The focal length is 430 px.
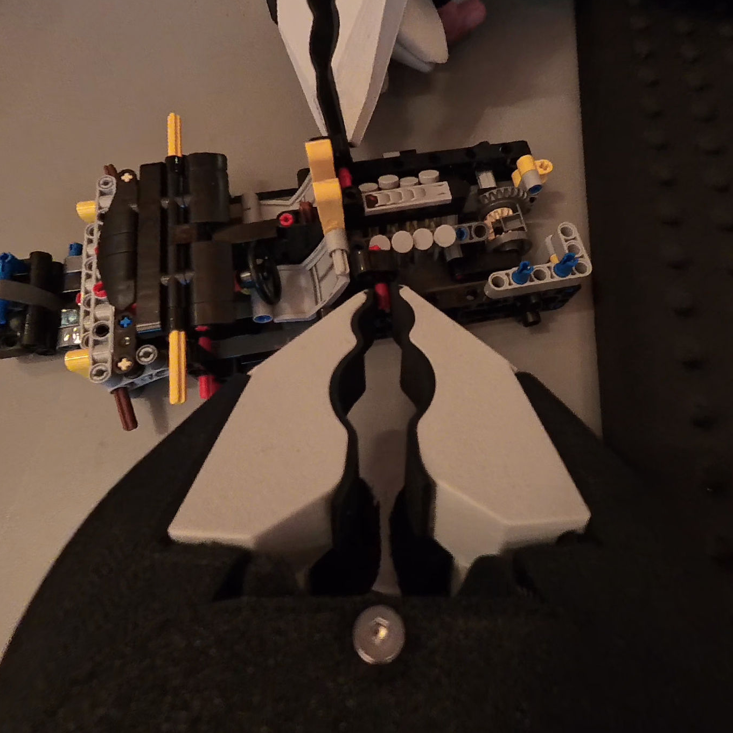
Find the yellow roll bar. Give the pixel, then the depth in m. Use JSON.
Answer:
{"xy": [327, 190], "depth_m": 0.132}

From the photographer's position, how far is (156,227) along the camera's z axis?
0.154 m

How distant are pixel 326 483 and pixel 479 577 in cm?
2.7

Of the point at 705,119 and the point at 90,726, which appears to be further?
the point at 705,119

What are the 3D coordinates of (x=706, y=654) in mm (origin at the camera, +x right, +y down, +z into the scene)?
(41, 34, 52)

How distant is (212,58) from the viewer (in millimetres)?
244

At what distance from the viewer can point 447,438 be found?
0.264 feet

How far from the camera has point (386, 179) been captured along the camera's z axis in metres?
0.162

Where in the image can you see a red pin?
(380, 294)

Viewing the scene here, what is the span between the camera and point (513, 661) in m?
0.050

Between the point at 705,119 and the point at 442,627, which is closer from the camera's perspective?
the point at 442,627

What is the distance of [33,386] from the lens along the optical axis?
0.597 ft

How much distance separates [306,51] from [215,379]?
0.132m

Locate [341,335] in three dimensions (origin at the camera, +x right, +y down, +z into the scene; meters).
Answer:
(-0.006, -0.009, 0.108)

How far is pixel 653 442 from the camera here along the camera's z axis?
14.7cm

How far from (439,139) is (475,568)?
0.712 ft

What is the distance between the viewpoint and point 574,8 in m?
0.246

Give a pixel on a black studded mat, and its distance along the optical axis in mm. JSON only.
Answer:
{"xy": [711, 263], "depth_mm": 165}

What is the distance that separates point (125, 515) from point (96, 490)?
4.60 inches
